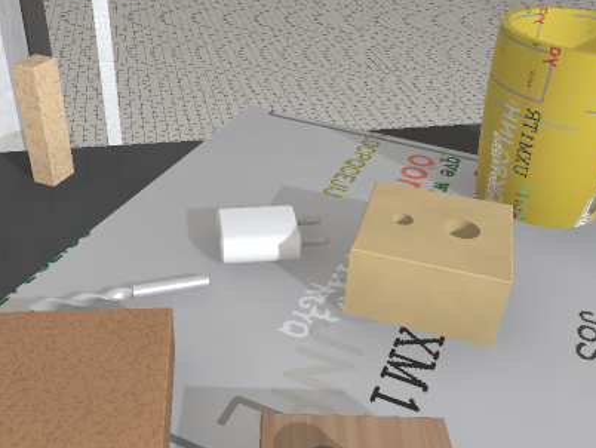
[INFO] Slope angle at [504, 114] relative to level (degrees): 87 degrees
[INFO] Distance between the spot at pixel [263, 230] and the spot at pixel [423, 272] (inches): 3 inches
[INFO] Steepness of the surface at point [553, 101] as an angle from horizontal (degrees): 88 degrees
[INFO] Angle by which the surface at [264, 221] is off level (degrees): 0 degrees
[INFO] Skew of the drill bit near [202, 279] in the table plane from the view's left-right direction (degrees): 19 degrees
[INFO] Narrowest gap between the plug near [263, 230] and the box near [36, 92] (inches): 4 inches
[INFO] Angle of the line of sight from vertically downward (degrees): 57 degrees
